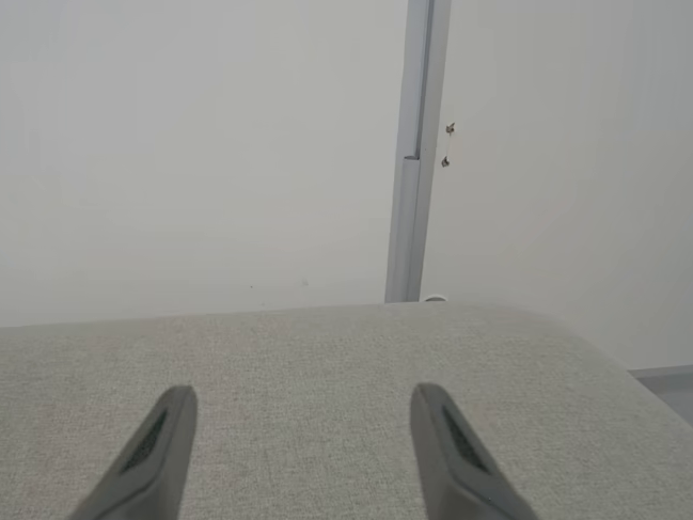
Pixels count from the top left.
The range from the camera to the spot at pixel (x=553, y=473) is 10.9in.
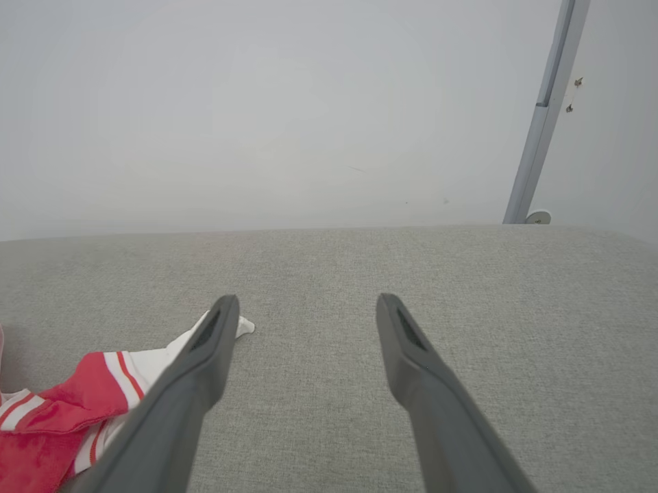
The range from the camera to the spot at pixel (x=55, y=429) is 7.7in.
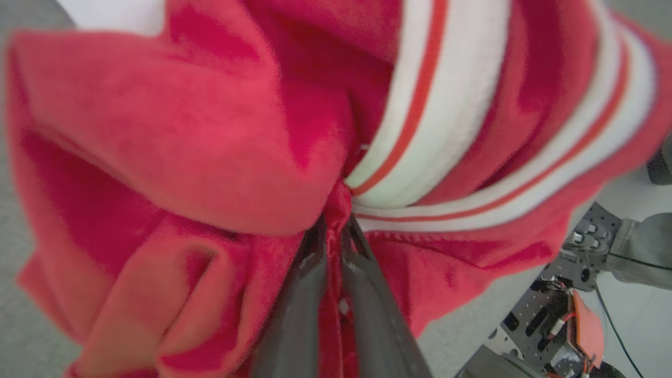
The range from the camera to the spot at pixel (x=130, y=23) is 3.4in.
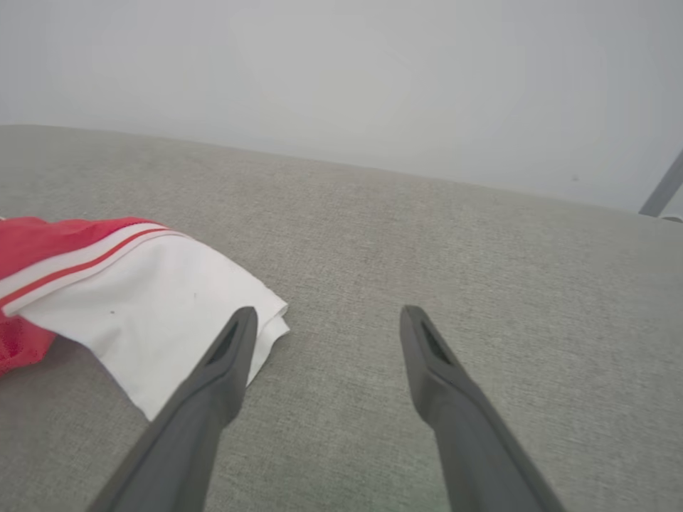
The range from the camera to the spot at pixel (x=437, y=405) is 3.1in.
